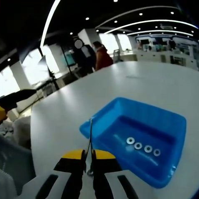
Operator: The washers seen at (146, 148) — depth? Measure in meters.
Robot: 0.126
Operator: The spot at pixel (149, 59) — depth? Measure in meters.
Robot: 1.984
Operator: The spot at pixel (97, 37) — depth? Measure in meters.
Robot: 3.248
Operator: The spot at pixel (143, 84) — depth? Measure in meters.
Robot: 0.364
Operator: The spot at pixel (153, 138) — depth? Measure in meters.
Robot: 0.142
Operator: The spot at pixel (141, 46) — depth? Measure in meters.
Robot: 3.984
